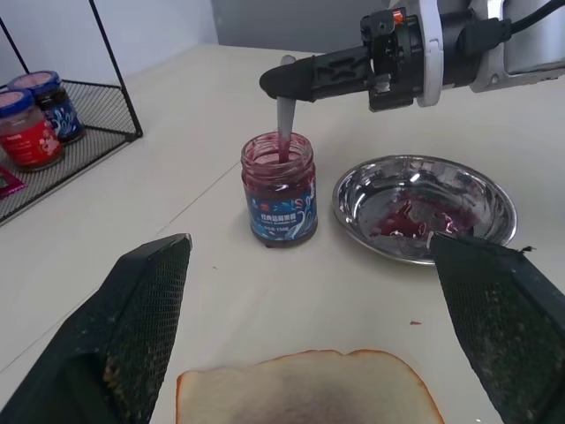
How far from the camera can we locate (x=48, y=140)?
0.408m

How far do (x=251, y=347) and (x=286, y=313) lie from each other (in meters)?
0.033

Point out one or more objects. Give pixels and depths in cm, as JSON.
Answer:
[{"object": "spoon", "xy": [285, 115], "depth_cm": 24.6}]

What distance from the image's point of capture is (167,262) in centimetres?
8.3

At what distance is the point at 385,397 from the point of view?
18.1 cm

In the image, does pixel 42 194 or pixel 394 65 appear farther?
pixel 42 194

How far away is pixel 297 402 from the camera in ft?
0.603

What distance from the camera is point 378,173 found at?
322 mm

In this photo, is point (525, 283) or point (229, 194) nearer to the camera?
point (525, 283)

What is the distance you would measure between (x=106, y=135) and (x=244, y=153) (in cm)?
32.0

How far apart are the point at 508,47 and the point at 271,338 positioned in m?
0.221

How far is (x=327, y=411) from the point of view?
179mm

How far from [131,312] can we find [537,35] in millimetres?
239

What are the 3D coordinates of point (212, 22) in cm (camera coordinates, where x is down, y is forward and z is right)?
(-47.4, 84.5, -16.9)

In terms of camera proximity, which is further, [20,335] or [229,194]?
[229,194]

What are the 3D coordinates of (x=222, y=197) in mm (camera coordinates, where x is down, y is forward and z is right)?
(-18, 344, -58)

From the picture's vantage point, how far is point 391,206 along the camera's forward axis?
0.302 meters

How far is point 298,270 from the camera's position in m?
0.263
